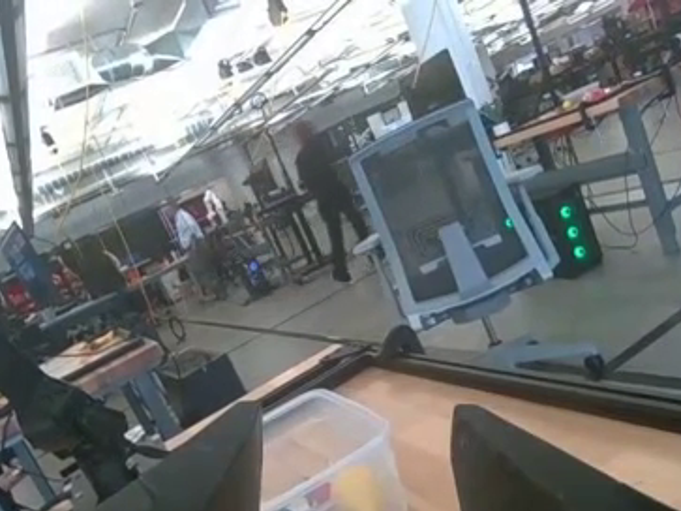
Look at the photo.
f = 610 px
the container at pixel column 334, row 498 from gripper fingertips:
332 mm
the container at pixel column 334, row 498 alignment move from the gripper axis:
right: 9 mm / down: 204 mm
